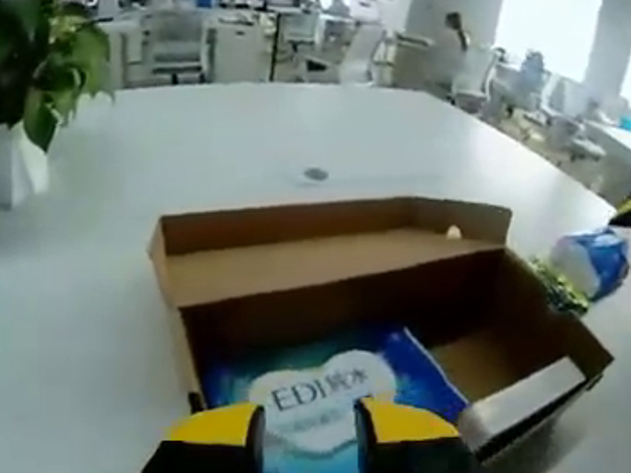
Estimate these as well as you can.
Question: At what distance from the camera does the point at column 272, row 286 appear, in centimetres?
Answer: 25.2 cm

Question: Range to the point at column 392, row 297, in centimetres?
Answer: 29.2 cm

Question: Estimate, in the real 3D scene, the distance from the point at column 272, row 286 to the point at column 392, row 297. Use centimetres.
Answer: 9.9 cm

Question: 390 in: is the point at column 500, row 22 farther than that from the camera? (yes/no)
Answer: no

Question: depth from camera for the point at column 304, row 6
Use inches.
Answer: 121.5 in

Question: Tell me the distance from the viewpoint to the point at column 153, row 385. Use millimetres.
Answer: 262 mm

